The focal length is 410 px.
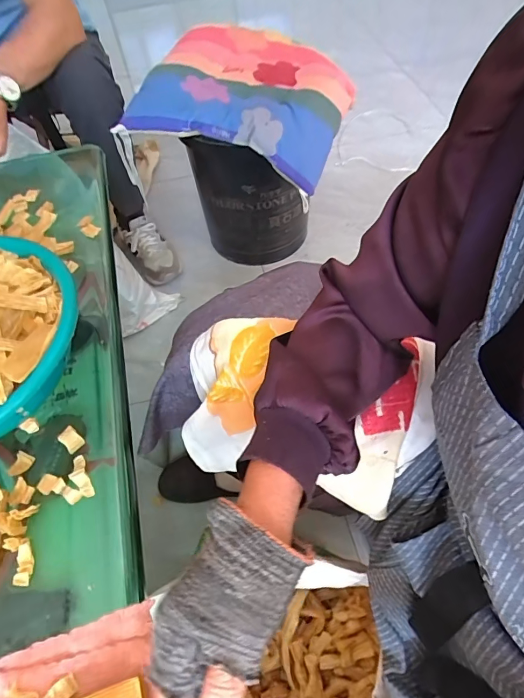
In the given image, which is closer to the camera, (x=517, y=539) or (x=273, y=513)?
(x=517, y=539)

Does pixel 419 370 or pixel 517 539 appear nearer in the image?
pixel 517 539

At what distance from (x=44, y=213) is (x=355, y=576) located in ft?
2.19

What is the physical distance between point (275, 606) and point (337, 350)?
182 millimetres

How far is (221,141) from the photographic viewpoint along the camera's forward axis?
0.82m

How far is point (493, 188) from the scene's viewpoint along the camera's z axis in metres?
0.22

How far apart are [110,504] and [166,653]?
0.53 meters

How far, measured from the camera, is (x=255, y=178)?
3.021 feet

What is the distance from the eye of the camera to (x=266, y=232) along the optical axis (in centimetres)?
106.9

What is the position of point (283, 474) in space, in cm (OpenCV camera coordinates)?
(1.5, 8.4, 27.4)

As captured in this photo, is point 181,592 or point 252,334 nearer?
point 181,592

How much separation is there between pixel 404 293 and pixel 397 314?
0.055ft

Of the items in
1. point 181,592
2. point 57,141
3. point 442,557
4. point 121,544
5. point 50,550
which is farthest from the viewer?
point 57,141

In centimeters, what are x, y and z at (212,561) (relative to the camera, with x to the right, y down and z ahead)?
(-2.9, 12.4, 23.8)

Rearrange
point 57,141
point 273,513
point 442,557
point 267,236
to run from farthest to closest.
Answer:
point 57,141 → point 267,236 → point 442,557 → point 273,513

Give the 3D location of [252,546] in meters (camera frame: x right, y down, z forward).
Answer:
(-0.005, 0.114, 0.235)

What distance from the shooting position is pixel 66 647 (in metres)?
0.32

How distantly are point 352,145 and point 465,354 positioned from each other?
57.23 inches

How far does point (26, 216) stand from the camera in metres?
0.62

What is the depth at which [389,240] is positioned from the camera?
0.30 meters

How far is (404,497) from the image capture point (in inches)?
15.70

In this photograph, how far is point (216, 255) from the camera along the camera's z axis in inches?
50.04

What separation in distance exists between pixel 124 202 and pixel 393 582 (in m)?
0.97
